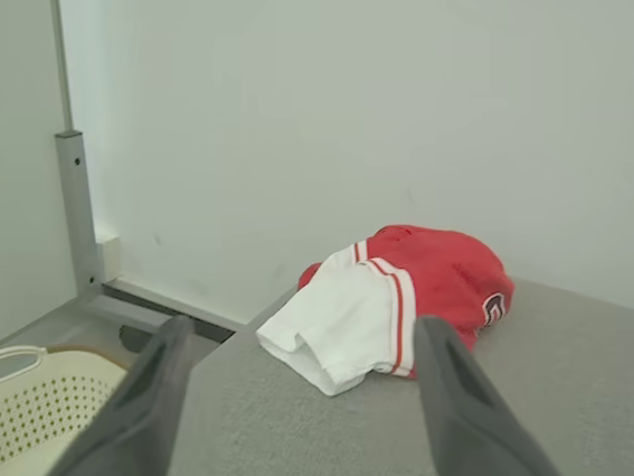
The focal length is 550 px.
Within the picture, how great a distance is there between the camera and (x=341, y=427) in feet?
1.149

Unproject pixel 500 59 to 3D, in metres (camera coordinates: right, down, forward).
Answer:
(0.221, -0.212, 0.697)

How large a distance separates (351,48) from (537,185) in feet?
0.994

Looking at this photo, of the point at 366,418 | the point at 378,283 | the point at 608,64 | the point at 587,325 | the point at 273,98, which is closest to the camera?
the point at 366,418

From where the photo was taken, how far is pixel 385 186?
799mm

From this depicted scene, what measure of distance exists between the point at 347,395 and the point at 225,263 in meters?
0.619

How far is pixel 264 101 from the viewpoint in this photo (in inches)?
33.21

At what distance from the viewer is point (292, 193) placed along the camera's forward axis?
2.842 ft

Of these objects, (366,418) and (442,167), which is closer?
(366,418)

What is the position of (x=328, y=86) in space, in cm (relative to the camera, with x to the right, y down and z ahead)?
(1.5, -20.9, 79.7)

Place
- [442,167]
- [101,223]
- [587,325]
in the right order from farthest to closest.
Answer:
1. [101,223]
2. [442,167]
3. [587,325]

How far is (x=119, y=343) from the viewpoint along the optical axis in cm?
98.8

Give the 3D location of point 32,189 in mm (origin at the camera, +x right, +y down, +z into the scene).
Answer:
(-460, -79, 875)

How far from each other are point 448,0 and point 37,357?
28.11 inches

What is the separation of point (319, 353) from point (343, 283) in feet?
0.245

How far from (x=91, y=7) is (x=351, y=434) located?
85.7cm

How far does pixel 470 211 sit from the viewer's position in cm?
75.7

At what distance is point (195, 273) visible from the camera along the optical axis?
3.295ft

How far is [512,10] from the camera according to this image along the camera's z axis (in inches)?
26.72

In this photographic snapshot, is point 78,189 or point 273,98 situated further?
point 78,189

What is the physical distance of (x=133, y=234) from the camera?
40.96 inches

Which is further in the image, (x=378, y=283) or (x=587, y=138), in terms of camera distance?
(x=587, y=138)

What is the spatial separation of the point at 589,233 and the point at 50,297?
0.858 meters
